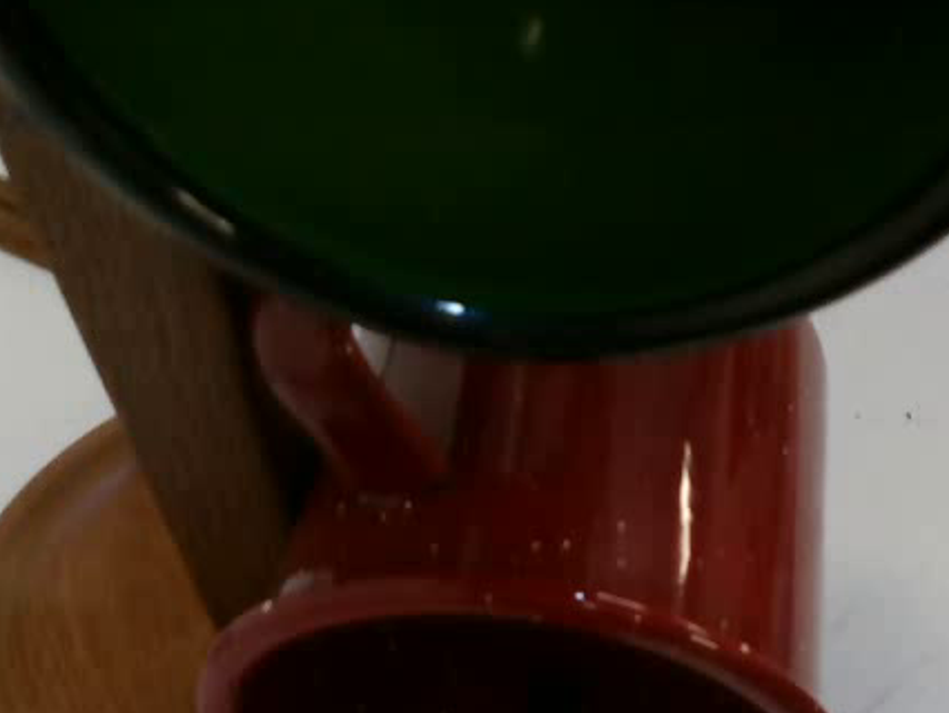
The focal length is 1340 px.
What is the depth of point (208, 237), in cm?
11.8
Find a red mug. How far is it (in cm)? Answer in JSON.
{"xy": [607, 529], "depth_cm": 18.4}
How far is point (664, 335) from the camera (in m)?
0.12
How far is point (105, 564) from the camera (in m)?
0.30
